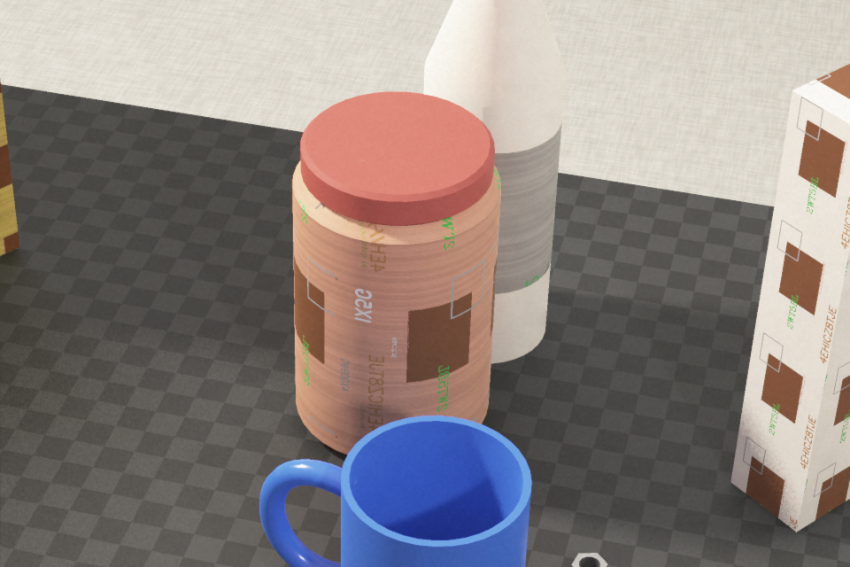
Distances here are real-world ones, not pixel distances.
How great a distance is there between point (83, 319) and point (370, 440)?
0.779 ft

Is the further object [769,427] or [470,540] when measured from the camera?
[769,427]

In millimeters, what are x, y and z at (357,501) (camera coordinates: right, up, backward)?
(-25, -82, -784)

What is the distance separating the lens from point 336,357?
0.86m

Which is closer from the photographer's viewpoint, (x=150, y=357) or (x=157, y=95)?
(x=150, y=357)

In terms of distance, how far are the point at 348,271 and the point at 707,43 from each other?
7.031ft

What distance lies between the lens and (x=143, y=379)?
36.68 inches

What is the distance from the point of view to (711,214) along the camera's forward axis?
104.3cm

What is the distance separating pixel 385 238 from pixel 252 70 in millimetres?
2032

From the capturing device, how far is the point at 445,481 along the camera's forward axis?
2.634 ft

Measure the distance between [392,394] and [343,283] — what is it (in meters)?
0.06

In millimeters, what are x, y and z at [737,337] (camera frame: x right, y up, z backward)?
(145, -25, -966)

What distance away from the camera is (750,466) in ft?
2.86

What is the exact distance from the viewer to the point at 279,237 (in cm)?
101.8

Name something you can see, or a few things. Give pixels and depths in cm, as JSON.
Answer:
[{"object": "mug", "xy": [414, 498], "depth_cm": 80.8}]

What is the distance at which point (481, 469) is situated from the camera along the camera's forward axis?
31.19 inches

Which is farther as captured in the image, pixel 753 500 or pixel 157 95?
pixel 157 95

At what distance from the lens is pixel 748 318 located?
3.208 feet
